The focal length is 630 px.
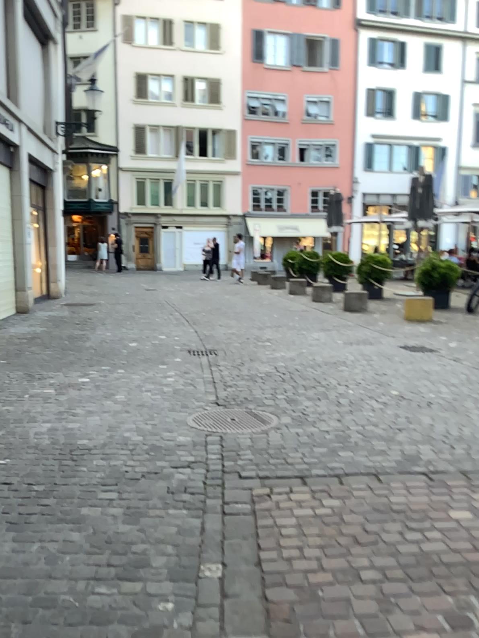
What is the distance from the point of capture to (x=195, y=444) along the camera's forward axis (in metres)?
4.18

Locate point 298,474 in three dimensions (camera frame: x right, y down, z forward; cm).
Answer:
(34, 90, 361)

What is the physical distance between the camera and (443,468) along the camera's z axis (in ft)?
12.0

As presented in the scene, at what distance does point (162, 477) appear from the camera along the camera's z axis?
3.57 metres

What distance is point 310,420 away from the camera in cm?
472

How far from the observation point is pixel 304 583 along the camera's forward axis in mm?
2412

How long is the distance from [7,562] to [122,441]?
1.69 metres

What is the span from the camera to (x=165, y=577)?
2461 millimetres

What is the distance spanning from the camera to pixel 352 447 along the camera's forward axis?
13.4 feet

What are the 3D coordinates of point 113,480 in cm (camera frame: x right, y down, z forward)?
(-70, 91, 350)

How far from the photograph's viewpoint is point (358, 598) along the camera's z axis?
7.54 feet

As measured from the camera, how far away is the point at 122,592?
2.34 metres

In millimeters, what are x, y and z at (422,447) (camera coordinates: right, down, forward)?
(1174, 831, 4068)
